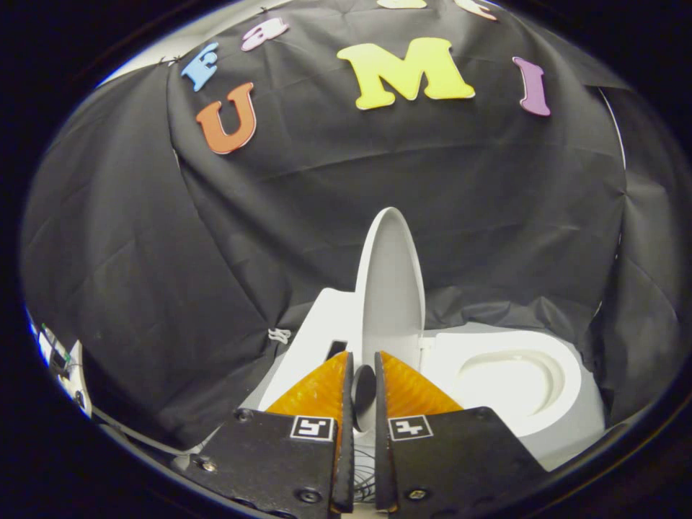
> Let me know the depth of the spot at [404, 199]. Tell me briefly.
Seen from the camera, the spot at [404, 199] lies at a depth of 850 millimetres.
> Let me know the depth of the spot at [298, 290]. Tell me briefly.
Seen from the camera, the spot at [298, 290] lies at a depth of 1296 millimetres.
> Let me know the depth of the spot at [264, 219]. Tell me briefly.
Seen from the camera, the spot at [264, 219] lies at a depth of 1014 millimetres.
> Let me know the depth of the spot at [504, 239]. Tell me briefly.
Seen from the camera, the spot at [504, 239] lies at a depth of 834 millimetres.
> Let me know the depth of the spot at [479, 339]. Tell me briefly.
Seen from the camera, the spot at [479, 339] lies at a depth of 479 millimetres.
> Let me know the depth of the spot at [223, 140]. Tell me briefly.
Seen from the camera, the spot at [223, 140] lies at a depth of 797 millimetres.
